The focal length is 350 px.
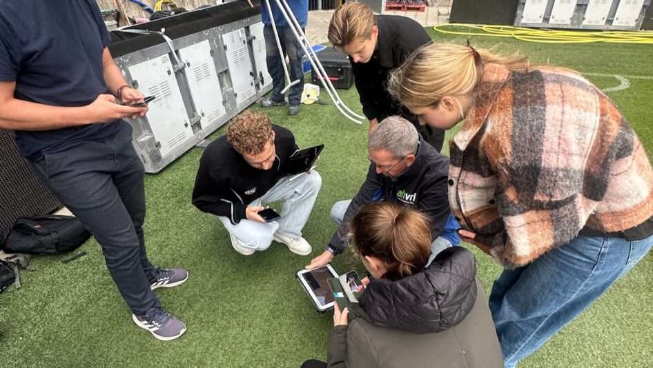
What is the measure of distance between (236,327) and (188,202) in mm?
1402

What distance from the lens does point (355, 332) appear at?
3.84 feet

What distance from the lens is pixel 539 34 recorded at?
7.23m

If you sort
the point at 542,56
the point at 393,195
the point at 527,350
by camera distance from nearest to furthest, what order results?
the point at 527,350 → the point at 393,195 → the point at 542,56

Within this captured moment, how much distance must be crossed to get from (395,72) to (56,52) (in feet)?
4.10

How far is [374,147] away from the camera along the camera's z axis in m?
1.78

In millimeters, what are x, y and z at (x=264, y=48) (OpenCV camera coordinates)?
(-850, -1846, 4773)

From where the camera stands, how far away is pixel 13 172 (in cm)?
256

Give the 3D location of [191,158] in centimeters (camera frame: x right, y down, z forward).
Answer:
(-143, -27, 371)

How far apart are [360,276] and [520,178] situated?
60.7 inches

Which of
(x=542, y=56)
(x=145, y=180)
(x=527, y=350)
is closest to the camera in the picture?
(x=527, y=350)

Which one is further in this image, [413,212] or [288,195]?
[288,195]

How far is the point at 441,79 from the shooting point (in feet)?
3.56

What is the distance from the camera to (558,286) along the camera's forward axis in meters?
1.25

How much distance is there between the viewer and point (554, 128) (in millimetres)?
917

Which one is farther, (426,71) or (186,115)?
(186,115)

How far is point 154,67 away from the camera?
10.4ft

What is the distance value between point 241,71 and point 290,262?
291 centimetres

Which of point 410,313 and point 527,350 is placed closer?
point 410,313

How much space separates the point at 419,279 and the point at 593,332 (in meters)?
1.62

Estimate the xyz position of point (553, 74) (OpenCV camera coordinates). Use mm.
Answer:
(639, -307, 985)

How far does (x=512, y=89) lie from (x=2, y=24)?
1615mm

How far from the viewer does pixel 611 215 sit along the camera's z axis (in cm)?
109
